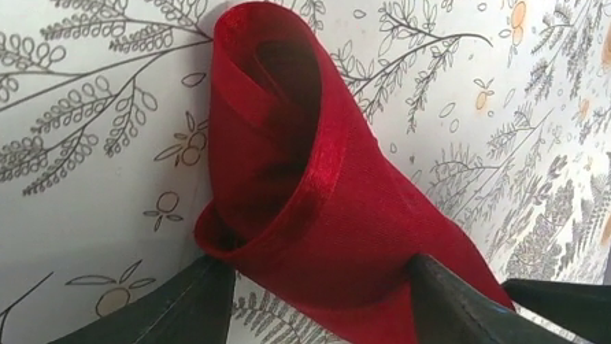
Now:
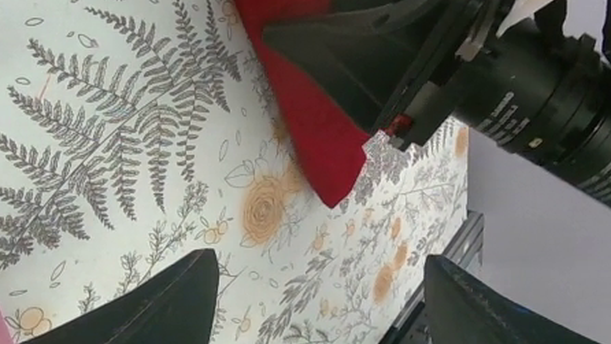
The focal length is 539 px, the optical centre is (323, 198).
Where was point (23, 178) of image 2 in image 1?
out of view
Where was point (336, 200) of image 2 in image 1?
out of view
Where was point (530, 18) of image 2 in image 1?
out of view
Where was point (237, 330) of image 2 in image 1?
out of view
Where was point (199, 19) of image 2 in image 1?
hidden
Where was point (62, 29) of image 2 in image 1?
out of view
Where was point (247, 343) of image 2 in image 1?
out of view
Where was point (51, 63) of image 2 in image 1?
out of view
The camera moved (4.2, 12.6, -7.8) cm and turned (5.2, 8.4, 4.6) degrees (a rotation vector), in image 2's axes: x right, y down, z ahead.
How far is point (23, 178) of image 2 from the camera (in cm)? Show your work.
Same point in image 1: out of view, so can't triangulate
Depth by eye ≈ 21.0 cm
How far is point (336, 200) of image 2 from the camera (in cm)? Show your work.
Same point in image 1: out of view, so can't triangulate
Depth by eye ≈ 39.1 cm
